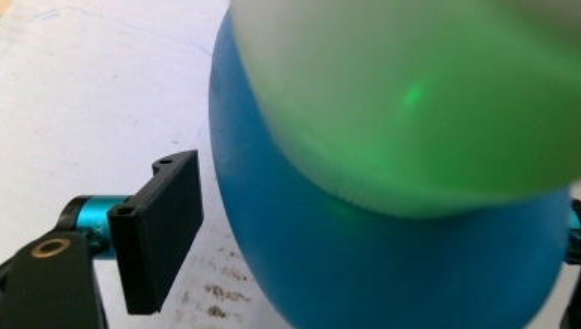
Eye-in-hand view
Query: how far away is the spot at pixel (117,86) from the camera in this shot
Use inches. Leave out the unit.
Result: 9.5
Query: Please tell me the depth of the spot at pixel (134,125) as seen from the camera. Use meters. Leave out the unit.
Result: 0.231
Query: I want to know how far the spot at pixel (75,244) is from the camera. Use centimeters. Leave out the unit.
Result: 6.7
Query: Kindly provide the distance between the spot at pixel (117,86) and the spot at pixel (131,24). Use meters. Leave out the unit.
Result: 0.055
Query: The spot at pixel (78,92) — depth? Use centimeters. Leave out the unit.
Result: 24.2
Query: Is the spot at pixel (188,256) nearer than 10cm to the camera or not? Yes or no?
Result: no
